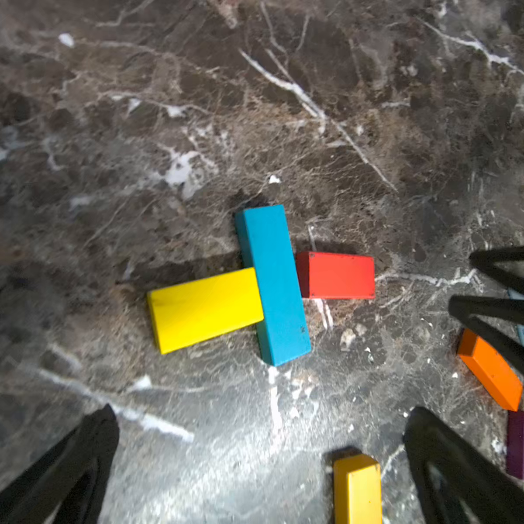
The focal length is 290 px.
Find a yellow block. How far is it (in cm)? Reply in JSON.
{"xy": [205, 308], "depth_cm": 15.9}
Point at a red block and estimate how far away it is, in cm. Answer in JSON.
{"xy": [336, 275], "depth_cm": 20.2}
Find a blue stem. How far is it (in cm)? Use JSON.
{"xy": [273, 284], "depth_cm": 17.9}
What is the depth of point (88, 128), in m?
0.15
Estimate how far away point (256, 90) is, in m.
0.20
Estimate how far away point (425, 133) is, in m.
0.29
